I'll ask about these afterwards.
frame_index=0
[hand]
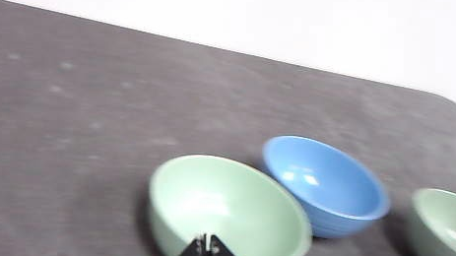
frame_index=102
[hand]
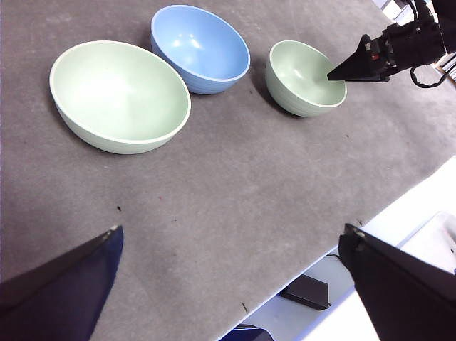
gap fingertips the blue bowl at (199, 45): 16.6 inches
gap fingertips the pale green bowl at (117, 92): 12.3 inches
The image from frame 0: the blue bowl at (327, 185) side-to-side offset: right by 5.7 inches
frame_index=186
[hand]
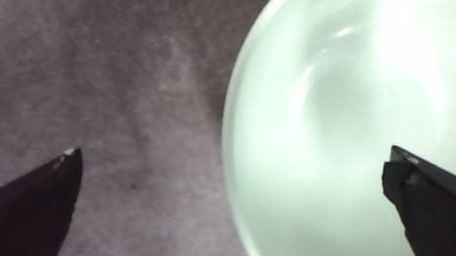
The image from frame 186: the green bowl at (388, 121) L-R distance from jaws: right by 2.7 inches
